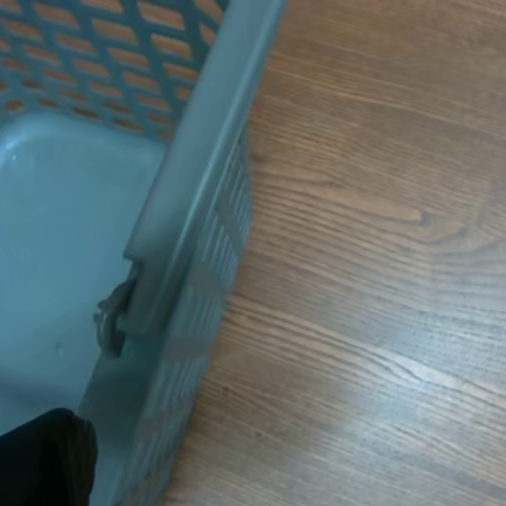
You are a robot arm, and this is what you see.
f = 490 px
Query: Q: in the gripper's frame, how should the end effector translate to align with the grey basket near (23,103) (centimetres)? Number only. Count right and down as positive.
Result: (-23.7, -2.3)
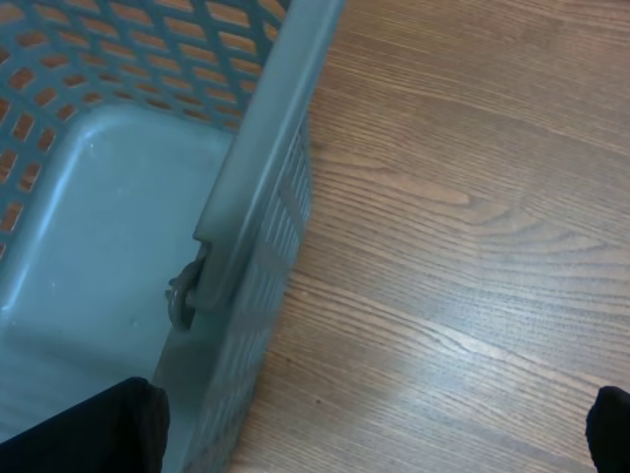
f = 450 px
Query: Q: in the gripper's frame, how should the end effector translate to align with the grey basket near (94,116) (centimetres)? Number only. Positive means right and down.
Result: (-25.0, -0.5)
